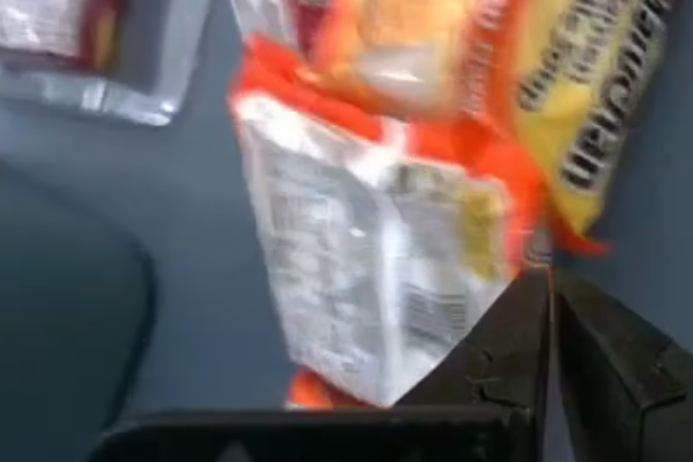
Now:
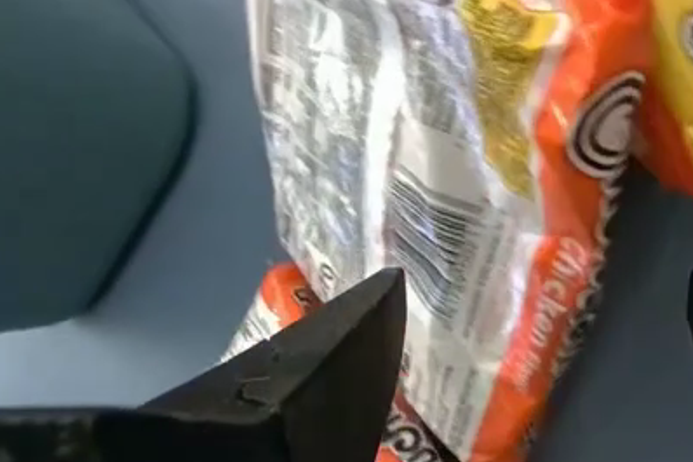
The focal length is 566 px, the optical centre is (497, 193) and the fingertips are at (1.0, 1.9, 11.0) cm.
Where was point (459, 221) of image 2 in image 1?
[459, 307]
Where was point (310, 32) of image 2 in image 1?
[315, 212]
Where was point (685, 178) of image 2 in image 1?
[578, 246]
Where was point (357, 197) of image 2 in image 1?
[376, 311]
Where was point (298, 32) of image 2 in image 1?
[304, 213]
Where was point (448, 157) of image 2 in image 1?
[445, 274]
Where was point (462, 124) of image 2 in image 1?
[453, 255]
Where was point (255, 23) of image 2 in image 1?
[262, 213]
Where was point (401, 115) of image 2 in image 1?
[406, 256]
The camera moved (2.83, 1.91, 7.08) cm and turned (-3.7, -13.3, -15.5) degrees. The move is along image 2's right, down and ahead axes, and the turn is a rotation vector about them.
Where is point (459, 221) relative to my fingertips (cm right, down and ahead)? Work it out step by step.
Same point in image 1: (459, 307)
Lens distortion: small
With the camera's turn undone = (459, 307) rotated by (3.7, 13.3, 15.5) degrees = (565, 274)
Disparity in x = 565 − 459 = 106 px
Pixels from centre = 565 − 497 = 68 px
Depth = (focal length × move right − pixels from centre × move ahead) ÷ disparity = (566 × 2.83 − 68 × 7.08) ÷ 106 = (1601.78 − 481.44) ÷ 106 = 1120.34 ÷ 106 = 10.6 cm
Right of the camera = (x − centre x) × depth ÷ focal length = (459 − 497) × 10.6 ÷ 566 = -0.7 cm
Down from the camera = (y − centre y) × depth ÷ focal length = (221 − 193) × 10.6 ÷ 566 = 0.5 cm
Offset = (right, down, depth) − fingertips = (-0.7, 0.5, 10.6) − (1.0, 1.9, 11.0) = (-1.7, -1.4, -0.4) cm
Would closing now pinch that exact spot? maybe
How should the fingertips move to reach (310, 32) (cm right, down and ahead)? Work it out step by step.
Same point in image 1: (315, 212)
Lens distortion: small
With the camera's turn undone = (315, 212) rotated by (3.7, 13.3, 15.5) degrees = (457, 146)
Disparity in x = 457 − 310 = 147 px
Pixels from centre = 457 − 497 = -40 px
Depth = (focal length × move right − pixels from centre × move ahead) ÷ disparity = (566 × 2.83 − (-40) × 7.08) ÷ 147 = (1601.78 − (-283.2)) ÷ 147 = 1884.98 ÷ 147 = 12.8 cm
Right of the camera = (x − centre x) × depth ÷ focal length = (310 − 497) × 12.8 ÷ 566 = -4.2 cm
Down from the camera = (y − centre y) × depth ÷ focal length = (32 − 193) × 12.8 ÷ 566 = -3.6 cm
Offset = (right, down, depth) − fingertips = (-4.2, -3.6, 12.8) − (1.0, 1.9, 11.0) = (-5.2, -5.5, 1.8) cm
Would closing now pinch that exact spot? no
